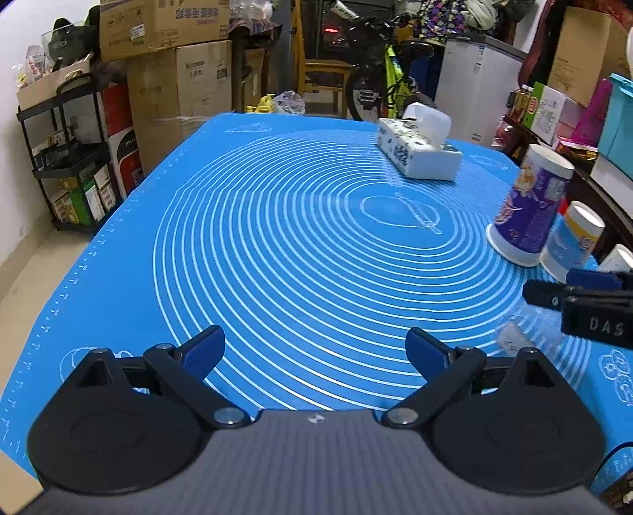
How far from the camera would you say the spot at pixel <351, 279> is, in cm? 24.9
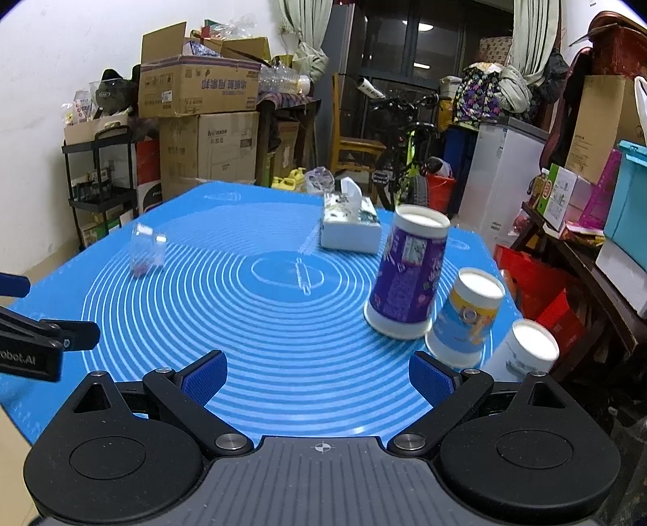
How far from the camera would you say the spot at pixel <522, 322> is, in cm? 22.8
